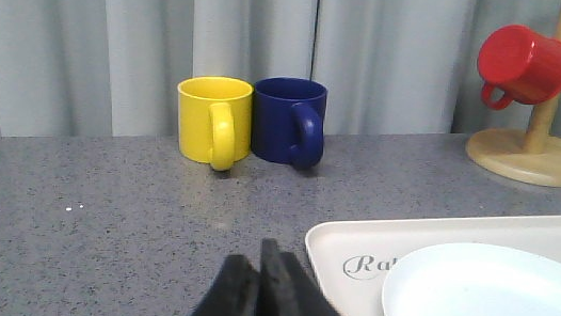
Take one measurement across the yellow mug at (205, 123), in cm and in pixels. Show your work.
Physical size ≈ 8.2 cm
Edge pixels: (179, 123), (250, 123)
Size in pixels = 250 - 179 = 71 px
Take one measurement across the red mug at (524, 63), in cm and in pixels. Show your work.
Physical size ≈ 8.5 cm
Edge pixels: (521, 26), (529, 103)
Size in pixels = √((529 - 521)² + (103 - 26)²) = 77 px
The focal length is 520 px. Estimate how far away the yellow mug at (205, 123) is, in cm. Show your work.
Distance = focal length · physical size / size in pixels = 520 · 8.2 / 71 = 60.1 cm
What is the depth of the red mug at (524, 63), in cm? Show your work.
Distance = focal length · physical size / size in pixels = 520 · 8.5 / 77 = 57.4 cm
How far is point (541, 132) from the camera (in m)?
0.63
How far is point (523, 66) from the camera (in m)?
0.54
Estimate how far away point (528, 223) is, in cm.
50.2
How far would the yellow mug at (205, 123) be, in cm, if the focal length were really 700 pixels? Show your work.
Distance = focal length · physical size / size in pixels = 700 · 8.2 / 71 = 80.8 cm
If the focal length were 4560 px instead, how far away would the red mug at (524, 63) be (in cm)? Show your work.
Distance = focal length · physical size / size in pixels = 4560 · 8.5 / 77 = 503.4 cm
